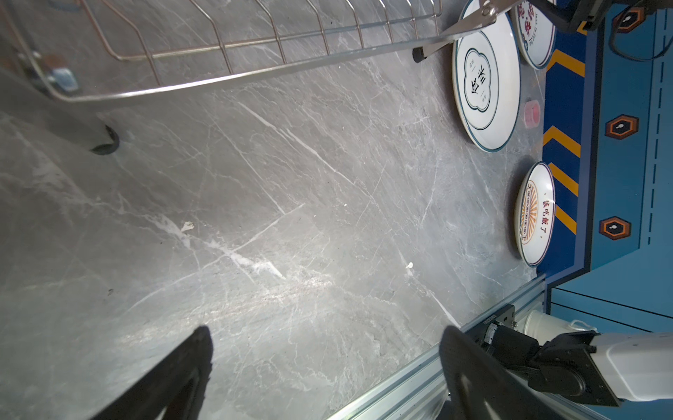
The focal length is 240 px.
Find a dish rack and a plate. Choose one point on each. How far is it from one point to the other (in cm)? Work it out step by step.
Dish rack: pixel (127, 38), depth ≈ 14.0 cm
Plate: pixel (536, 200), depth ≈ 51.2 cm
Gap in the image plane ≈ 57.9 cm
Depth gap = 51.2 - 14.0 = 37.2 cm
Total distance = sqrt(gap in the image plane^2 + depth gap^2) = sqrt(57.9^2 + 37.2^2) = 68.8 cm
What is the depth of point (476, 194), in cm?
38.1
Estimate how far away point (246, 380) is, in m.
0.191
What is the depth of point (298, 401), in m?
0.220
